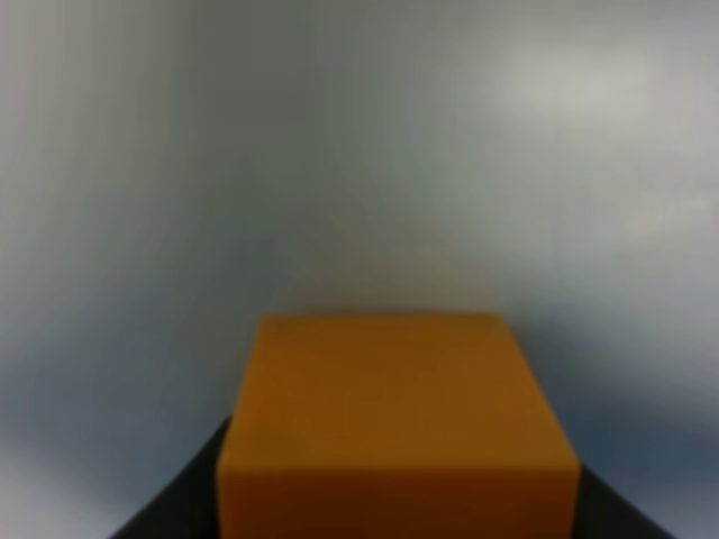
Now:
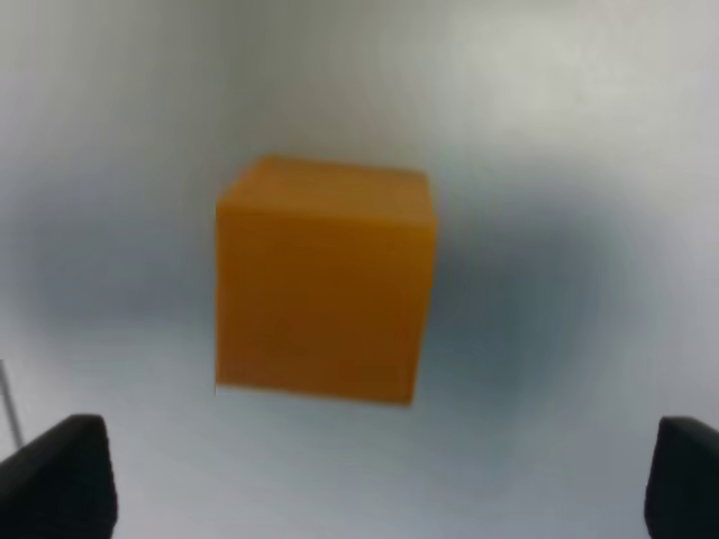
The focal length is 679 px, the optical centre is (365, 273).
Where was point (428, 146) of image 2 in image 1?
[520, 259]
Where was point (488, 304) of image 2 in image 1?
[606, 452]
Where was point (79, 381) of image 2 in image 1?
out of view
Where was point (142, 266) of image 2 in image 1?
[158, 423]
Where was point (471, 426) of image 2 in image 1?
out of view
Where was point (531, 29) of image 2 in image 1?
[659, 103]
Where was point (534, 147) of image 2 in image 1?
[665, 253]
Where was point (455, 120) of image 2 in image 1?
[556, 225]
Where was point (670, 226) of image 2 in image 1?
out of view
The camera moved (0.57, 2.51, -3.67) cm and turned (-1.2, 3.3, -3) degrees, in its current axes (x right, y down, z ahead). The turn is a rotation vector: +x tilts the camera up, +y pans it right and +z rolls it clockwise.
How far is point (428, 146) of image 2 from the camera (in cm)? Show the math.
Same point in image 1: (520, 259)
Lens distortion: small
Corrected for the turn = (520, 259) rotated by (1.2, -3.3, 3) degrees = (480, 252)
Disparity in y = 252 - 146 = 106 px
Pixels from centre = 252 - 273 = -21 px
Depth = (focal length * move down - pixels from centre * move ahead) / disparity = (679 * 2.51 - (-21) * (-3.67)) / 106 = (1704.29 - 77.07) / 106 = 1627.22 / 106 = 15.4 cm
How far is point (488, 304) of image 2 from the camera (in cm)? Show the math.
Same point in image 1: (606, 452)
Lens distortion: small
Corrected for the turn = (606, 452) rotated by (1.2, -3.3, 3) degrees = (553, 445)
Disparity in y = 445 - 304 = 141 px
Pixels from centre = 445 - 273 = 172 px
Depth = (focal length * move down - pixels from centre * move ahead) / disparity = (679 * 2.51 - 172 * (-3.67)) / 141 = (1704.29 - (-631.24)) / 141 = 2335.53 / 141 = 16.6 cm
